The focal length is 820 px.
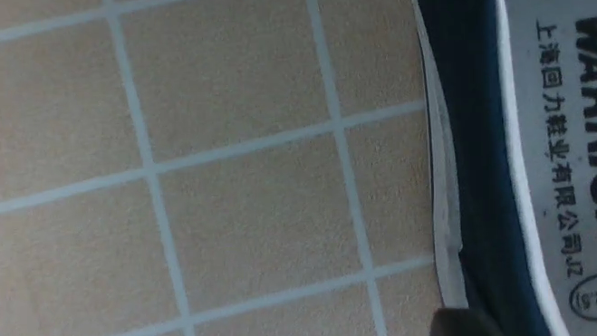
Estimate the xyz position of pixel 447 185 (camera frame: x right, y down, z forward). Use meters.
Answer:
(0.037, 0.004, 0.204)

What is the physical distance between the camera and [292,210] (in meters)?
0.203

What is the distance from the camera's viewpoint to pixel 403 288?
0.208 m

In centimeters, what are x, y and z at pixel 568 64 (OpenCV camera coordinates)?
(6.5, -2.5, 20.2)

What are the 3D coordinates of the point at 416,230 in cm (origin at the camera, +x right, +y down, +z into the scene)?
(2.9, 1.6, 20.7)

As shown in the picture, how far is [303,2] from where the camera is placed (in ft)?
0.651

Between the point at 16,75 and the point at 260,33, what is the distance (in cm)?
5.9

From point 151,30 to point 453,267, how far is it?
0.309 ft

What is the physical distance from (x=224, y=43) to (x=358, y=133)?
0.040 meters

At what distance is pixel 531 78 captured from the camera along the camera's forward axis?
0.201 m

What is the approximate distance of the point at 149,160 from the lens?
0.648ft

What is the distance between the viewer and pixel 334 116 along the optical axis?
0.202m

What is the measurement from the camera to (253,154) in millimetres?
201

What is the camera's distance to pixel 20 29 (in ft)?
0.627

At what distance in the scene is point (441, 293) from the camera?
0.685 ft

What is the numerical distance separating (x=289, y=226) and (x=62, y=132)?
2.36 inches

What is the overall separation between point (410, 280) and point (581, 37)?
0.236 feet
